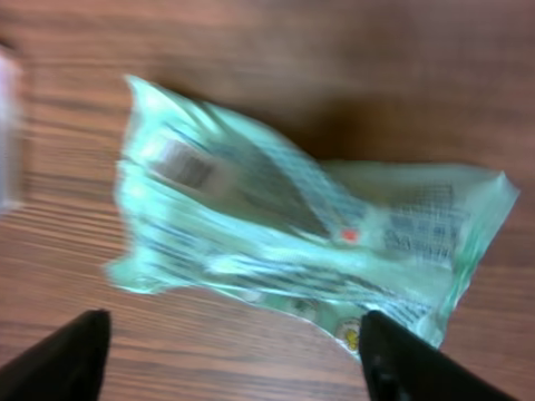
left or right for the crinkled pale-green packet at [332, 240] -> right
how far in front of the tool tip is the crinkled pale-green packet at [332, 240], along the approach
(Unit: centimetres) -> 3.8
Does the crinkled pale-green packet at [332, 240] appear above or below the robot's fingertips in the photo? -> above
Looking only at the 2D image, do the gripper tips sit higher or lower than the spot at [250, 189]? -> lower
